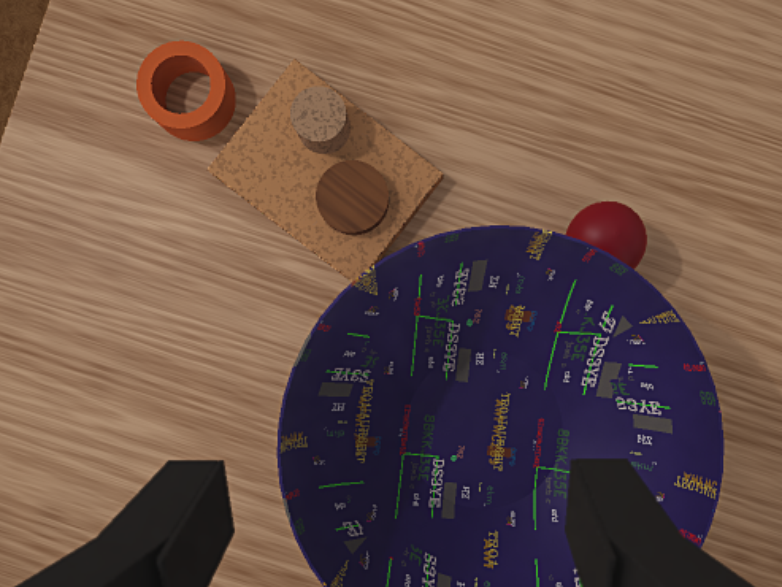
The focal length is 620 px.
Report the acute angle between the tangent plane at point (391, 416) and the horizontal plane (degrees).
39
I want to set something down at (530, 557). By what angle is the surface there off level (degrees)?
46
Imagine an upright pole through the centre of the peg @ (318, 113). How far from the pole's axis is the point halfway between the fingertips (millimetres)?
164
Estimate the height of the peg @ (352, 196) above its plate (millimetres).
8
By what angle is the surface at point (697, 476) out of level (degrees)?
76
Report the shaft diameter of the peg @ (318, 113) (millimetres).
29
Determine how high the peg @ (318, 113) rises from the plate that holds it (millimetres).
19
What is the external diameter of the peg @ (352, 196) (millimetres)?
39
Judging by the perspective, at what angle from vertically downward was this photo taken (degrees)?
8
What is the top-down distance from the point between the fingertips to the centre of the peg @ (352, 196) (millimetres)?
121
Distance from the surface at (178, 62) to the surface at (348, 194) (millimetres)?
120
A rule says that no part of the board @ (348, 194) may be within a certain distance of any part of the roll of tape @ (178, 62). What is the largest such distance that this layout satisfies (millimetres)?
11
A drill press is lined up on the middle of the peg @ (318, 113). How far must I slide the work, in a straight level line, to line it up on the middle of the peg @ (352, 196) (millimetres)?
43
